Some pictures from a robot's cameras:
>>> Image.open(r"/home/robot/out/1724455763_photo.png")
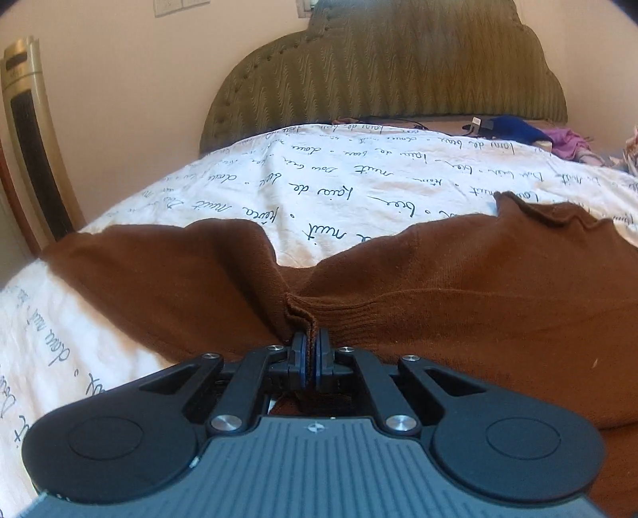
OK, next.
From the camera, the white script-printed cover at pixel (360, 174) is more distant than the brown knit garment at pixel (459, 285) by 15 centimetres.
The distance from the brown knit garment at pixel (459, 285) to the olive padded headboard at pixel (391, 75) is 96 centimetres.
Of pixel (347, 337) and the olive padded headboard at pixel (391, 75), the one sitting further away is the olive padded headboard at pixel (391, 75).
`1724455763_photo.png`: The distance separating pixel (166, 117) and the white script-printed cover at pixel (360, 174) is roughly 70 centimetres.
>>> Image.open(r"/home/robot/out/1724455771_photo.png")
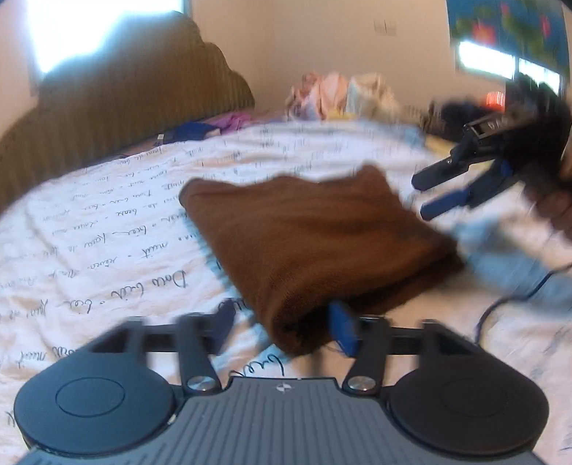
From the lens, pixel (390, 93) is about 88 centimetres away.
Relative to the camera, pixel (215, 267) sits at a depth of 25 centimetres.
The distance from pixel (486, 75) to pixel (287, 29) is 159 centimetres.
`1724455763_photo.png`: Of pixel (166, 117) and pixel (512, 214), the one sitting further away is pixel (166, 117).
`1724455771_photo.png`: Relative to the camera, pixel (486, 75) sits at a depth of 132 centimetres.
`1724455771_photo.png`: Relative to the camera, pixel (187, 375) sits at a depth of 6 centimetres.
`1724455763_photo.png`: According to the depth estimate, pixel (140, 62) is 58 centimetres from the camera.
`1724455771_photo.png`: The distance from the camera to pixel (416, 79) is 160 centimetres.
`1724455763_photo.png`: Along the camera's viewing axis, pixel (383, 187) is 29 centimetres out.
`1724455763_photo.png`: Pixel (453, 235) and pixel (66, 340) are 29 centimetres apart.
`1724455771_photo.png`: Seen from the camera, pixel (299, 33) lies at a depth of 177 centimetres.
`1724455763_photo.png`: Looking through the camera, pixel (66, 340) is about 15 centimetres away.
